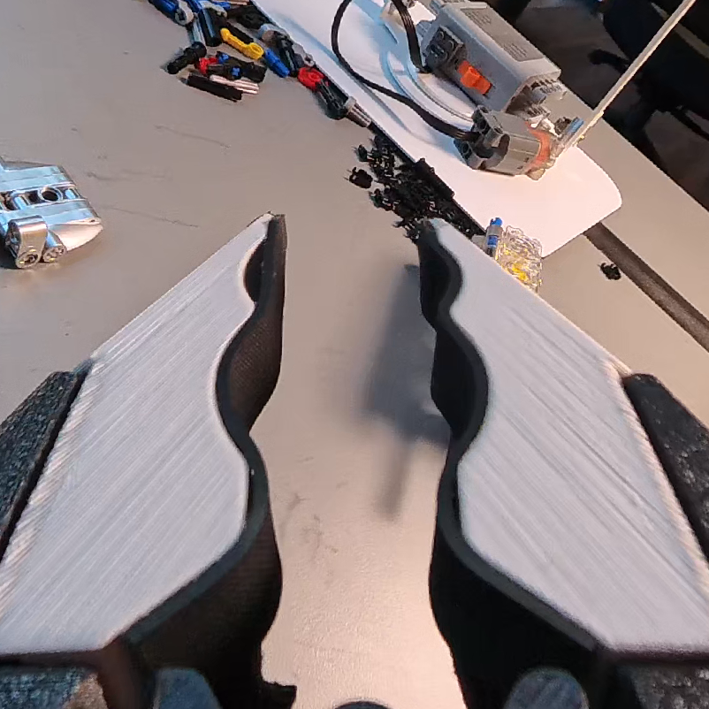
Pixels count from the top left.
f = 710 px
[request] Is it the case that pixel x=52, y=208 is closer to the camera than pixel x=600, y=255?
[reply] Yes.
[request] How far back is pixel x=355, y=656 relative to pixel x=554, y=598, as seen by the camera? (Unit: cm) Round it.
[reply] 12 cm.
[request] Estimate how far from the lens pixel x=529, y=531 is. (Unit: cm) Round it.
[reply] 8 cm.
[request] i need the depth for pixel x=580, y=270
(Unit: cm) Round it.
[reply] 37 cm.
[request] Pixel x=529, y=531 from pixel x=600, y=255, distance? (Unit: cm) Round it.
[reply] 34 cm.
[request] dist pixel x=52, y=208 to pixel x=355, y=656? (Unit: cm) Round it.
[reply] 16 cm.
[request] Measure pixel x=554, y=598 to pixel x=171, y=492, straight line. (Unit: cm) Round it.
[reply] 4 cm.
